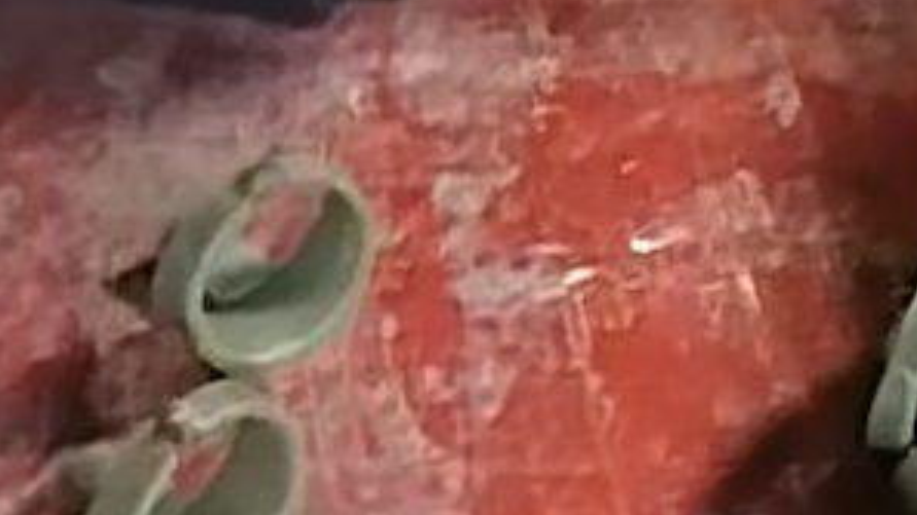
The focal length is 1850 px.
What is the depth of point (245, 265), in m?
0.21
